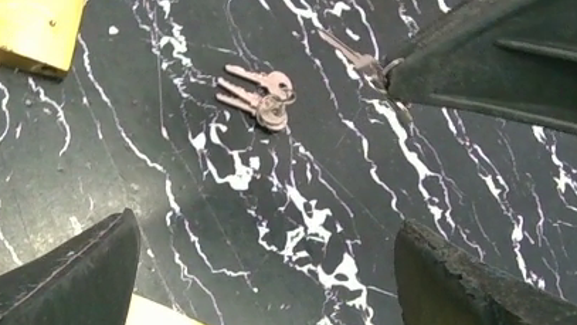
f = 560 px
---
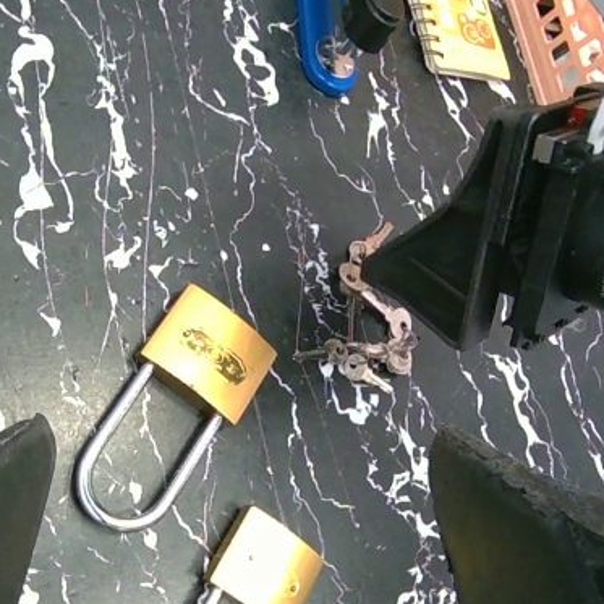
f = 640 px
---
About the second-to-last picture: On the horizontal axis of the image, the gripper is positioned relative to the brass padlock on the right.
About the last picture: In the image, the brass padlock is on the left.
